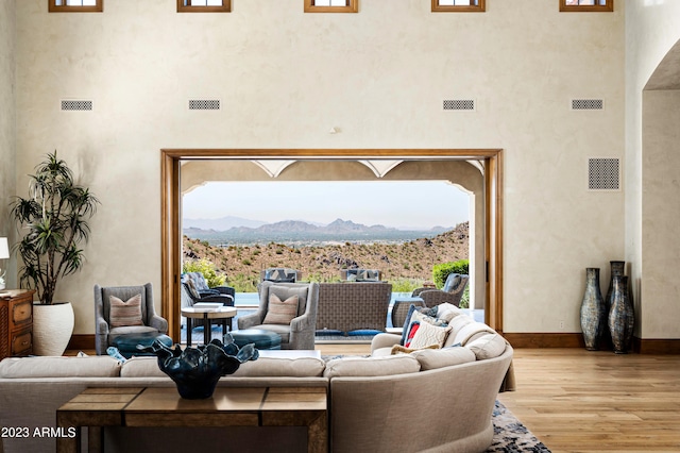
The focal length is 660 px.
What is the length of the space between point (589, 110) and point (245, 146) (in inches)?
165

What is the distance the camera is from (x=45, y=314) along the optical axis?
7.26 m

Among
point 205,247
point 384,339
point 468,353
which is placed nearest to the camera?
point 468,353

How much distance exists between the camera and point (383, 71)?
799cm

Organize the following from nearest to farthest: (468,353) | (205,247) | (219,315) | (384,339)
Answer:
1. (468,353)
2. (384,339)
3. (219,315)
4. (205,247)

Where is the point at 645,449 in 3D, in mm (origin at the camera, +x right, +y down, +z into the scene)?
(1968, 1434, 4242)

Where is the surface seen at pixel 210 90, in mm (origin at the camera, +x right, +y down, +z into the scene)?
(-1560, -1637, 7957)

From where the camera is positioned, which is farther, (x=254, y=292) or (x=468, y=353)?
(x=254, y=292)

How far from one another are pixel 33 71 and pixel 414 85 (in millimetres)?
4604

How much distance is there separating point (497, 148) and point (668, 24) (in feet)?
7.30

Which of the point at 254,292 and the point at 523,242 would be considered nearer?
the point at 523,242

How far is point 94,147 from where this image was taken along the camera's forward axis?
7934 mm

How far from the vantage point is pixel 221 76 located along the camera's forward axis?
795 centimetres

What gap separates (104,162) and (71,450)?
17.9 ft

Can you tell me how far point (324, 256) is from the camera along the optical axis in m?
15.7

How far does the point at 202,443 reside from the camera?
340 cm

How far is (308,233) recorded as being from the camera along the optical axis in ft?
50.5

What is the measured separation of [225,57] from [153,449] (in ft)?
18.3

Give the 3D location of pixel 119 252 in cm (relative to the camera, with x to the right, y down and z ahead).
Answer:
(-266, 31, 794)

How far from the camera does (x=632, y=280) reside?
7957mm

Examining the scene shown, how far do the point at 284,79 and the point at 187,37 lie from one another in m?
1.27

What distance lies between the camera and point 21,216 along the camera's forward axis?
7.79 m
